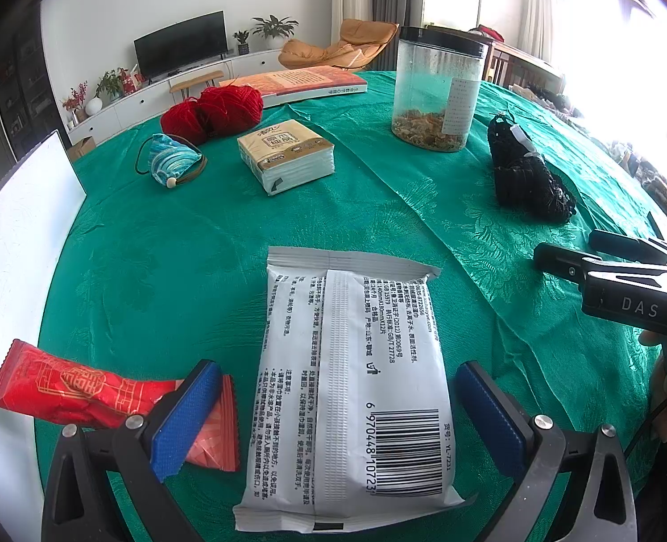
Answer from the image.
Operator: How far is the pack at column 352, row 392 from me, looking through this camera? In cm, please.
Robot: about 8.6 cm
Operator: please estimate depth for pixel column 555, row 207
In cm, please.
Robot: about 15.7 cm
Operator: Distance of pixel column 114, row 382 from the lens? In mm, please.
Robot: about 93 mm
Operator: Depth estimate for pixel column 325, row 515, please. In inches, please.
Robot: about 2.3 in
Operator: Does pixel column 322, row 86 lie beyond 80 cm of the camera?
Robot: no
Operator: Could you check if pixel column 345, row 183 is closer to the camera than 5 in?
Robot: no
